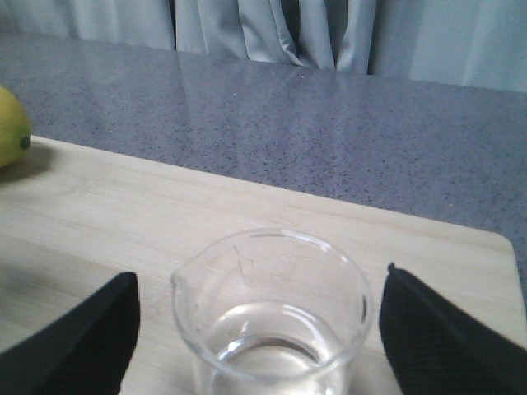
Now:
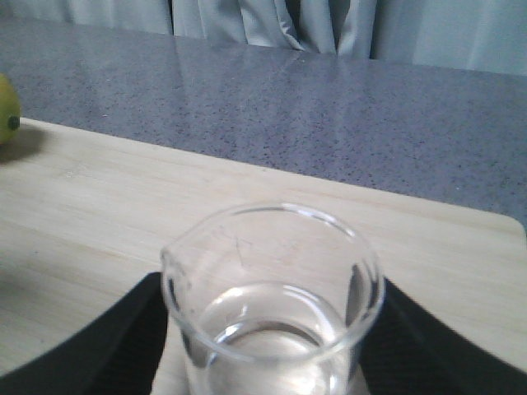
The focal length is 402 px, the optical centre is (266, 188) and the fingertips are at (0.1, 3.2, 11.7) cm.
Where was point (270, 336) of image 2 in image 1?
[270, 352]
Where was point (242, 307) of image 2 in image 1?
[244, 323]
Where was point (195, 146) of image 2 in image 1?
[198, 163]
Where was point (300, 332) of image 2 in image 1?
[298, 347]
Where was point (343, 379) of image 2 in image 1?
[338, 391]
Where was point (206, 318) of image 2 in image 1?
[210, 335]
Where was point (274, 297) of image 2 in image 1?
[274, 315]
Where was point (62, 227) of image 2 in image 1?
[73, 244]
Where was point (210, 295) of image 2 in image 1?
[214, 312]
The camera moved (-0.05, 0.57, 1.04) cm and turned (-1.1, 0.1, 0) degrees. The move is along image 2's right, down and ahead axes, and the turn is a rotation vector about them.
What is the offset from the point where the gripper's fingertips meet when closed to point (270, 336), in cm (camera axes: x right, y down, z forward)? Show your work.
In image 1: (270, 352)
Lens distortion: small
Without the rotation = (270, 352) rotated by (1.1, -0.1, 0) degrees = (269, 343)
Parallax in y = 343 - 336 = 7 px, too small to triangulate
Estimated depth ~ 12.8 cm
Right of the camera = (x - centre x) * depth / focal length = (270 - 266) * 12.8 / 402 = 0.1 cm
Down from the camera = (y - centre y) * depth / focal length = (336 - 188) * 12.8 / 402 = 4.7 cm
From the fingertips = (right, down, depth) - fingertips = (0.1, 4.7, 12.8) - (0.1, 3.2, 11.7) = (0.0, 1.5, 1.1) cm
Between the fingers? maybe
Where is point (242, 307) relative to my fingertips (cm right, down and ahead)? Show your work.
In image 1: (244, 323)
Lens distortion: small
Without the rotation = (244, 323) rotated by (1.1, -0.1, 0) degrees = (243, 314)
Parallax in y = 314 - 307 = 7 px, too small to triangulate
Estimated depth ~ 12.3 cm
Right of the camera = (x - centre x) * depth / focal length = (242 - 266) * 12.3 / 402 = -0.7 cm
Down from the camera = (y - centre y) * depth / focal length = (307 - 188) * 12.3 / 402 = 3.6 cm
From the fingertips = (right, down, depth) - fingertips = (-0.7, 3.6, 12.3) - (0.1, 3.2, 11.7) = (-0.8, 0.4, 0.6) cm
Between the fingers? yes
